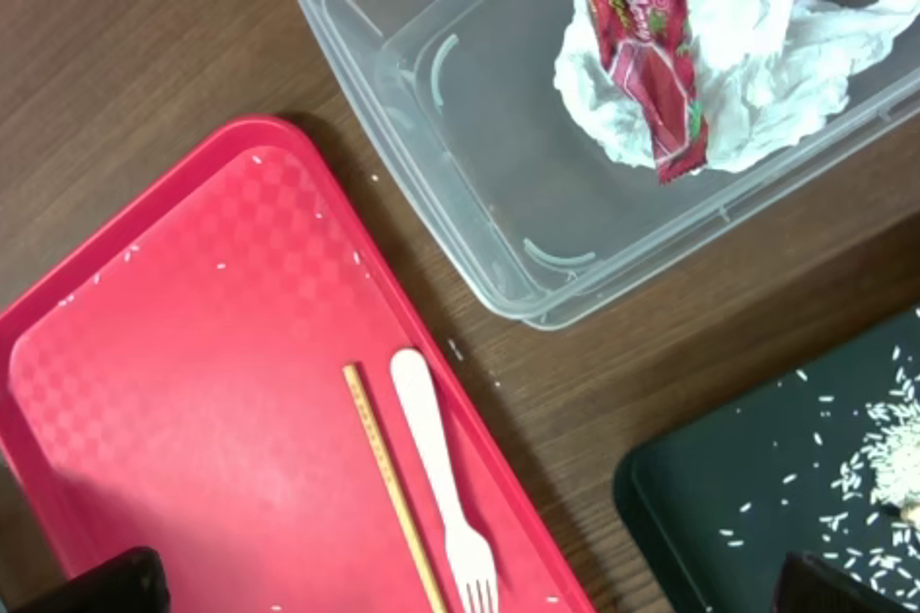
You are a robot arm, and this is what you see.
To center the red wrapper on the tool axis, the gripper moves 8.4 cm to the right and 7.6 cm up.
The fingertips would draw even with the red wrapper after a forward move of 25.2 cm.
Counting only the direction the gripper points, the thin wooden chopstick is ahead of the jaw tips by 26.2 cm.
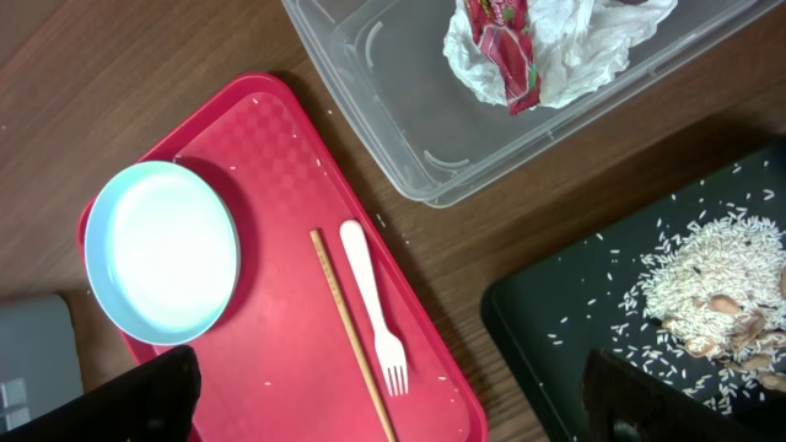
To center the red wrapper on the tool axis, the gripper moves 7.3 cm to the right and 7.7 cm up.
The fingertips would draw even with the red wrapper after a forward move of 25.9 cm.
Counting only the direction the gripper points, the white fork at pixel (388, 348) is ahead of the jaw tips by 20.5 cm.
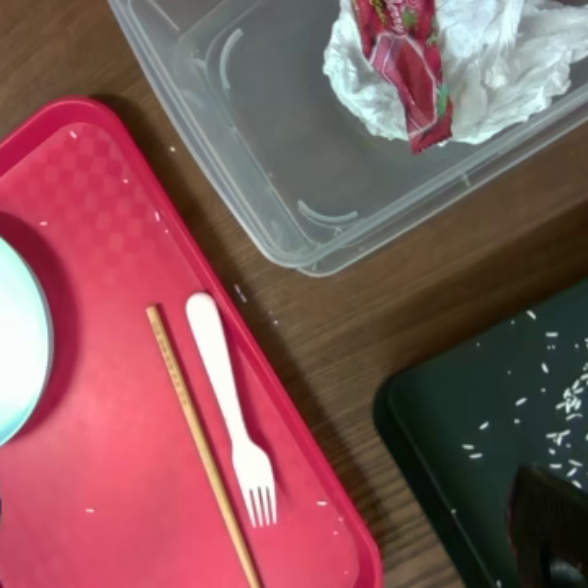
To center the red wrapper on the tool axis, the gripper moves 8.4 cm to the right and 6.8 cm up.
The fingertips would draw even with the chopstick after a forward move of 26.1 cm.
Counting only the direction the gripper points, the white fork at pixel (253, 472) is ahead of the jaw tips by 20.2 cm.
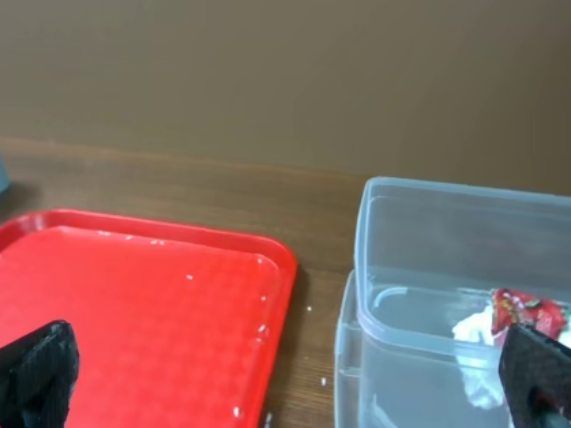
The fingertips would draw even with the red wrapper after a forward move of 19.8 cm.
